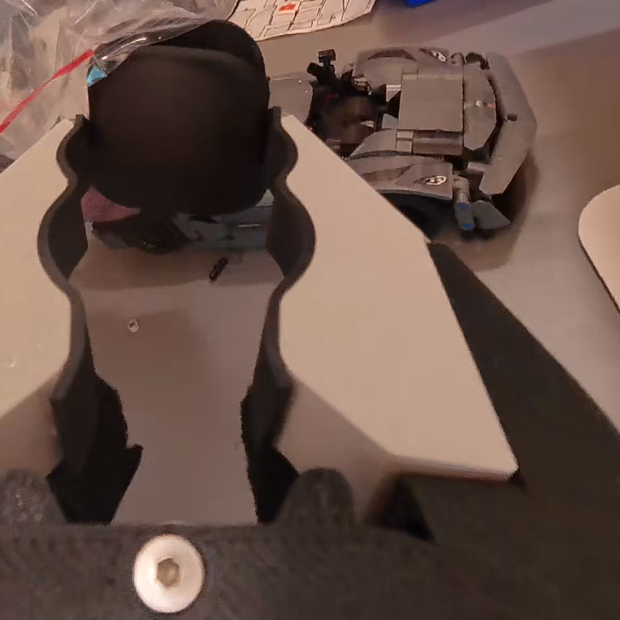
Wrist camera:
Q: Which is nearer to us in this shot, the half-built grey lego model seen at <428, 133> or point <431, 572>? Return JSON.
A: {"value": "point <431, 572>"}
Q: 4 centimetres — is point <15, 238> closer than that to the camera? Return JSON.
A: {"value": false}
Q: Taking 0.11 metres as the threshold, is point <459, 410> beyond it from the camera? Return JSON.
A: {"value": false}
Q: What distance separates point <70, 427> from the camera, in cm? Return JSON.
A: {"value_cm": 7.3}
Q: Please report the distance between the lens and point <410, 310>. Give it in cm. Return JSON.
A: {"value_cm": 8.8}
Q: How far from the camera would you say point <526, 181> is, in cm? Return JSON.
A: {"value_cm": 34.3}
